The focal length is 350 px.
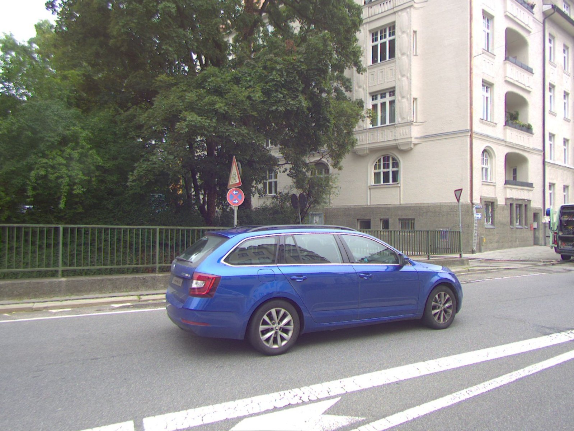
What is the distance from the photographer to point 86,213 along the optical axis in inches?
482

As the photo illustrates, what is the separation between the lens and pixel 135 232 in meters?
13.0

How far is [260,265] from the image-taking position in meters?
4.03

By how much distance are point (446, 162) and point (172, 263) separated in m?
20.5

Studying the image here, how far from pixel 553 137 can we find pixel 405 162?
14300 mm

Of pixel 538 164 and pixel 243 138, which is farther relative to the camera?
pixel 538 164

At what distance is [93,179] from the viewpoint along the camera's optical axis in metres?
10.8

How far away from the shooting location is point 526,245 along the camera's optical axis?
23.1m

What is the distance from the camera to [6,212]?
433 inches

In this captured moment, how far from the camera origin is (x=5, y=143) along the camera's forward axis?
10898 millimetres

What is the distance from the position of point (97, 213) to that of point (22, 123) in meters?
3.52

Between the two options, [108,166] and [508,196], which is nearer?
[108,166]

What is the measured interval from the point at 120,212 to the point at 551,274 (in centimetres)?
1435

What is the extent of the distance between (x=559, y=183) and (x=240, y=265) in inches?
1308

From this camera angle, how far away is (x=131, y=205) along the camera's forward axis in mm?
12946

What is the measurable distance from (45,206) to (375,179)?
63.0 feet

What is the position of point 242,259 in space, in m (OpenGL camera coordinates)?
(-0.51, -0.49, -3.98)

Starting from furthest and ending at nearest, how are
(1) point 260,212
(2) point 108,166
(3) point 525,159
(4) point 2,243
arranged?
(3) point 525,159
(1) point 260,212
(2) point 108,166
(4) point 2,243

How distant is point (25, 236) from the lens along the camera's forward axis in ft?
36.9

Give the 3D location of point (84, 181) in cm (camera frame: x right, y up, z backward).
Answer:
(-727, 116, -1227)

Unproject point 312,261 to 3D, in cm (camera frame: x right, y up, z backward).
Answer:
(32, -56, -453)

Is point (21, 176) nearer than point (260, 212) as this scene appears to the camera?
Yes

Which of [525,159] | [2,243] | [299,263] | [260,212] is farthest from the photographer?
[525,159]
